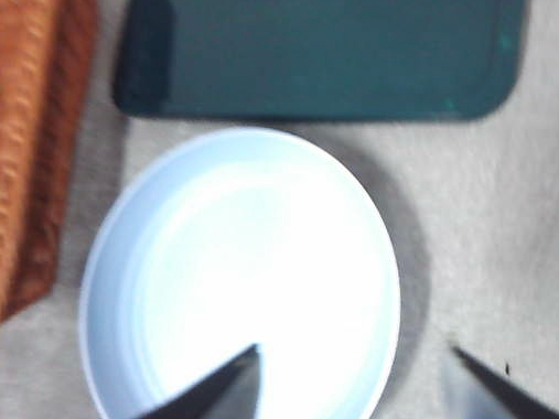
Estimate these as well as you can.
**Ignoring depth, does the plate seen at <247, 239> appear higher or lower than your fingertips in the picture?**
higher

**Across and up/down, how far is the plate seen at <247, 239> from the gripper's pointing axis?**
left 0.064 m, down 0.025 m

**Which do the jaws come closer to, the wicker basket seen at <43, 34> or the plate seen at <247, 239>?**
the plate

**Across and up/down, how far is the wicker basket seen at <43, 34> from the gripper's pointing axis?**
left 0.185 m, up 0.090 m

